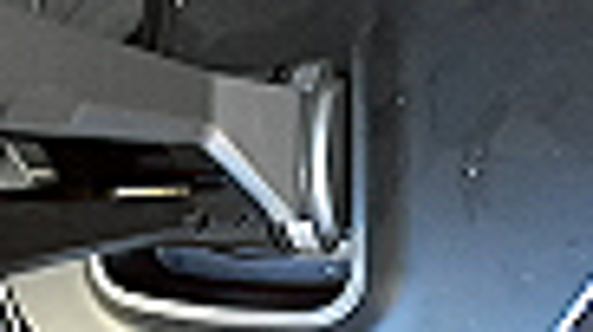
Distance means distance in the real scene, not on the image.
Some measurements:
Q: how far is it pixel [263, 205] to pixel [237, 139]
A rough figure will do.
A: Straight line: 5 centimeters.
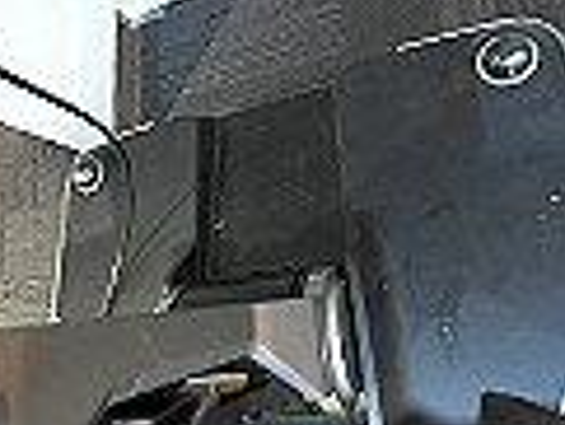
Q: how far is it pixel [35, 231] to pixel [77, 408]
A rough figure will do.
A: Straight line: 94 centimeters.
